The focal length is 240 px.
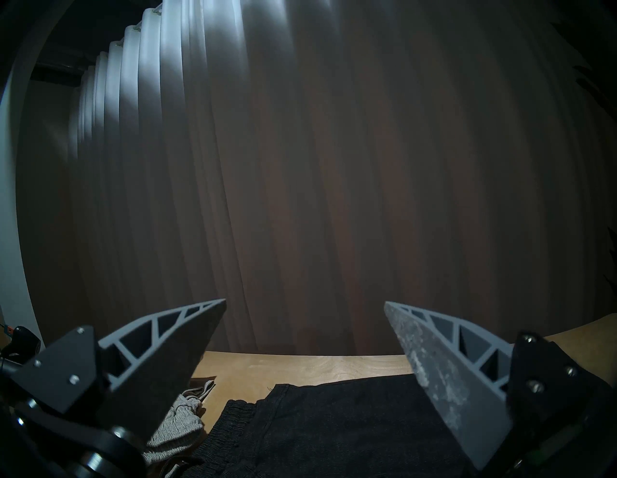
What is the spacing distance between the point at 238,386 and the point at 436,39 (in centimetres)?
119.3

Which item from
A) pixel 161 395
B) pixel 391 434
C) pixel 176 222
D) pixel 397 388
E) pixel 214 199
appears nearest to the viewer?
pixel 161 395

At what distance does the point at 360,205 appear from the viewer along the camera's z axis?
0.881 meters

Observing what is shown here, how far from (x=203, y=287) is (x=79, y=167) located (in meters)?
1.597

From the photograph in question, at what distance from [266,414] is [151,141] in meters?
1.481

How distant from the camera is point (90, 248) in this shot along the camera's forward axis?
1.572 metres

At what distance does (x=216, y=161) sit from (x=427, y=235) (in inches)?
38.27

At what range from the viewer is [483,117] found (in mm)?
690

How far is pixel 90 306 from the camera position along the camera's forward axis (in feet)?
5.509

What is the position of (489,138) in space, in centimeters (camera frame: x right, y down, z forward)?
(62.2, -33.5, 69.1)

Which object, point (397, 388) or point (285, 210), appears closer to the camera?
point (397, 388)

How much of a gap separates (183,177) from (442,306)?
4.280 feet

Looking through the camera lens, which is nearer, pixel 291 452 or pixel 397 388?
pixel 291 452

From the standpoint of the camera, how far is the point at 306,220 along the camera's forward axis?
0.968 metres

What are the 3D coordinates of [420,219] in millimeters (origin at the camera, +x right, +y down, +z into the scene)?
(407, -63, 802)

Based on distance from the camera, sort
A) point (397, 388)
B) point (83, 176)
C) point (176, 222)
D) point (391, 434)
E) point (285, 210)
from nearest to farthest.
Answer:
1. point (391, 434)
2. point (397, 388)
3. point (285, 210)
4. point (176, 222)
5. point (83, 176)

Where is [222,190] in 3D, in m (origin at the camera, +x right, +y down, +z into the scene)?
(-0.391, -0.225, 1.094)

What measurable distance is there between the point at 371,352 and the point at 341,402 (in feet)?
2.378

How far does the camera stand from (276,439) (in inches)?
9.35

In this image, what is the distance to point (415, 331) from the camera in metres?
0.085

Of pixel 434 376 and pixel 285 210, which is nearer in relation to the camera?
pixel 434 376

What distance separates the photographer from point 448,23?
677 mm

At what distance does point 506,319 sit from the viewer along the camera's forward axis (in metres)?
0.724
